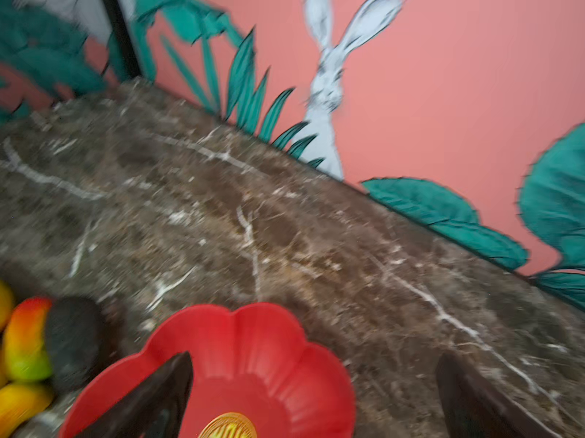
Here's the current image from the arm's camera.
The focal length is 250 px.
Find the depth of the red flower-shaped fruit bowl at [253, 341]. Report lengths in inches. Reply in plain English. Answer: The red flower-shaped fruit bowl at [253, 341] is at a depth of 11.1 inches.
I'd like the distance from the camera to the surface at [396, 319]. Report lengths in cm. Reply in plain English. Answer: Measured from the camera, the surface at [396, 319] is 33.4 centimeters away.
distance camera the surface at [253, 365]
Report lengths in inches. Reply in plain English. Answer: The z-distance from the camera to the surface at [253, 365] is 11.0 inches.
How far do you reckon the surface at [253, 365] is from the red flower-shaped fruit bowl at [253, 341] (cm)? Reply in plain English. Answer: The real-world distance between the surface at [253, 365] and the red flower-shaped fruit bowl at [253, 341] is approximately 2.4 centimeters.
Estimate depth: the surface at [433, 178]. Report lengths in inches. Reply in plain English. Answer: The surface at [433, 178] has a depth from the camera of 15.5 inches.
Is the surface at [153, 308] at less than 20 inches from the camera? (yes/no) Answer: Yes.
